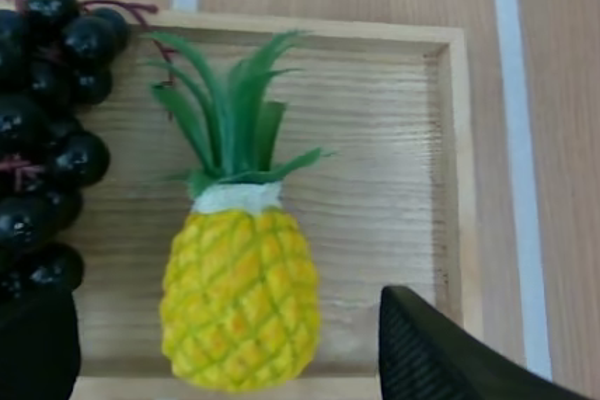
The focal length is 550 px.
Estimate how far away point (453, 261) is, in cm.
23.4
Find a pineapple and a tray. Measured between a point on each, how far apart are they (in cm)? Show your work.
Pineapple: at (240, 313), depth: about 17.3 cm
Tray: at (377, 96), depth: about 25.5 cm
Difference in the image plane: about 9.7 cm
Depth difference = 25.5 - 17.3 = 8.2 cm
Straight-line distance = sqrt(difference in the image plane^2 + depth difference^2) = sqrt(9.7^2 + 8.2^2) = 12.7 cm
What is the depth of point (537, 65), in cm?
27.6
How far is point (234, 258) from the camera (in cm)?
17.8
